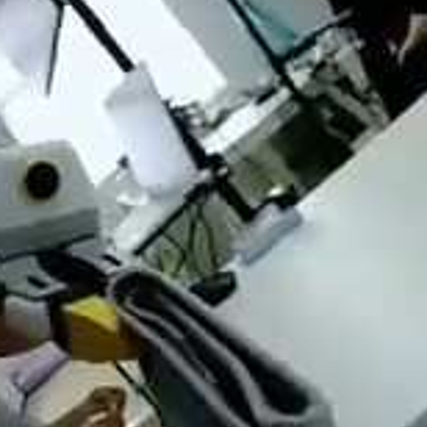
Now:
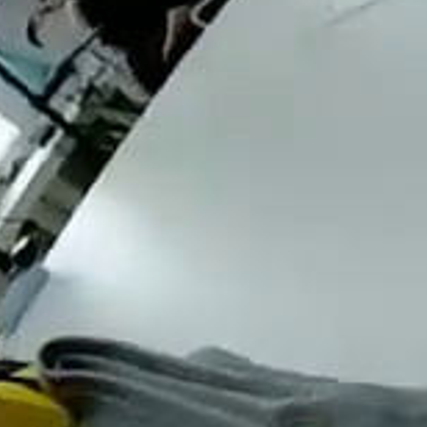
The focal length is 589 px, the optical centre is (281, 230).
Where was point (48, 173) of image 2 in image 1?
[267, 130]
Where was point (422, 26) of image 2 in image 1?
out of view
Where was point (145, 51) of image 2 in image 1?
[381, 45]
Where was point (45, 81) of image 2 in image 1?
[288, 46]
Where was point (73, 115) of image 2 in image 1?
[301, 83]
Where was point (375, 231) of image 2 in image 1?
out of view
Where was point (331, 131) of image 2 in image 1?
out of view
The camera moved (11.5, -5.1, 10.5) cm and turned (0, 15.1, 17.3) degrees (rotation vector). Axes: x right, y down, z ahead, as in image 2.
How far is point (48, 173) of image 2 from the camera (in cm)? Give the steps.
Match in image 1: (267, 130)
Lens distortion: too large to triangulate
Estimated depth ≈ 223.2 cm
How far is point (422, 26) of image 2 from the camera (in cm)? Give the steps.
Match in image 1: out of view, so can't triangulate
Estimated depth ≈ 35.9 cm
